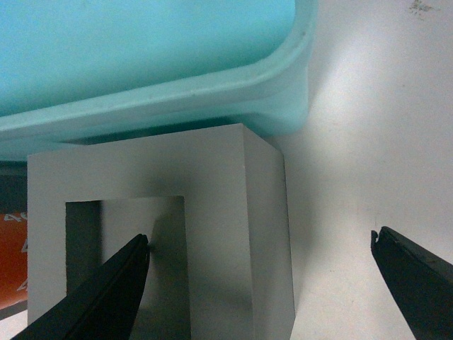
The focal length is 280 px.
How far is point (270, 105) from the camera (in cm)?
8.5
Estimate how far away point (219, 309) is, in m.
0.082
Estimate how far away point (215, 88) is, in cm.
6.5
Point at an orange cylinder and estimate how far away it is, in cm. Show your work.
Position in the image: (13, 223)
Edge pixels: (13, 213), (13, 304)
Size in the image = 304 − 213 = 91 px
True size ≈ 4.3 cm
Depth = focal length × true size / size in the image = 280 × 4.3 / 91 = 13.2 cm
